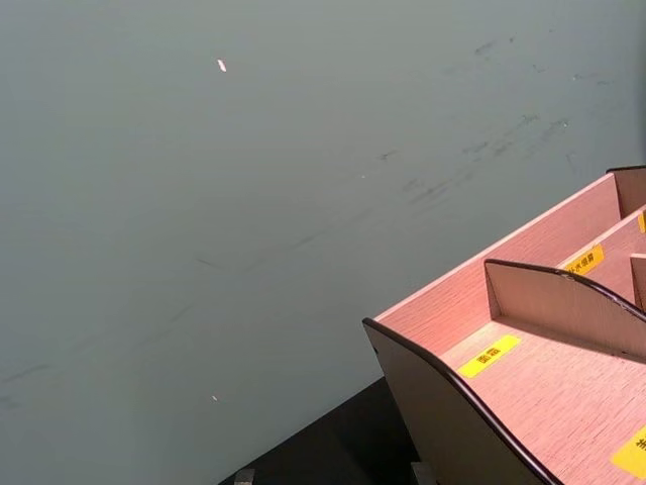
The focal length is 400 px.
The image puts the spot at (90, 247) at a depth of 336 mm.
The image puts the spot at (426, 47) at a depth of 401 mm.
The image puts the spot at (69, 356) at a depth of 347 mm.
